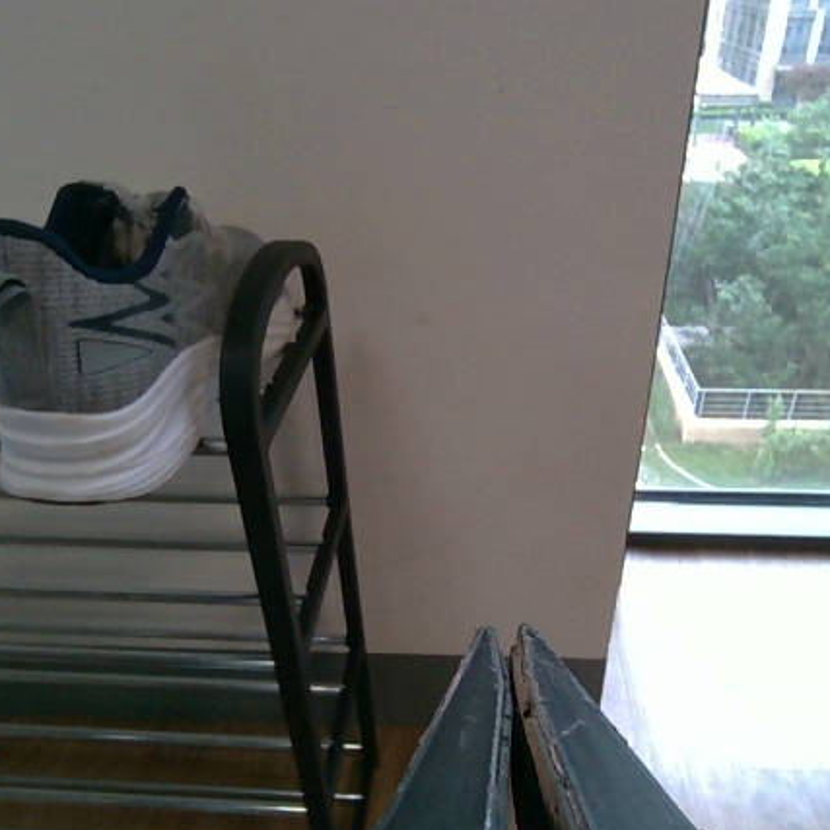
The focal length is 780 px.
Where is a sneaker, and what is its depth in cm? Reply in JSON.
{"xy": [105, 300], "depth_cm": 28.8}
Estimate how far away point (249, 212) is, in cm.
47.5
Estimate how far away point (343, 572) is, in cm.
62.9
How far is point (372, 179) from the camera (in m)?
0.47
